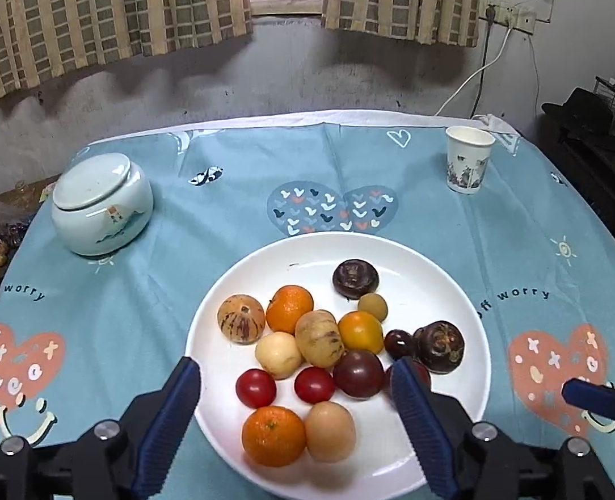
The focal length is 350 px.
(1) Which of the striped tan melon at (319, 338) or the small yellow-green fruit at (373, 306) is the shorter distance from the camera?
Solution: the striped tan melon
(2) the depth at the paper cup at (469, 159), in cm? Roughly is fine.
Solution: 43 cm
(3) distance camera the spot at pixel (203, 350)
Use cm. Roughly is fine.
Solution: 27 cm
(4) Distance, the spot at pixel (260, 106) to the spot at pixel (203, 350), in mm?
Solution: 934 mm
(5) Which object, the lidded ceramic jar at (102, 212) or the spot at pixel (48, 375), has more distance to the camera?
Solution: the lidded ceramic jar at (102, 212)
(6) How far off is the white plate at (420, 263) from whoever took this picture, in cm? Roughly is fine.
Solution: 33 cm
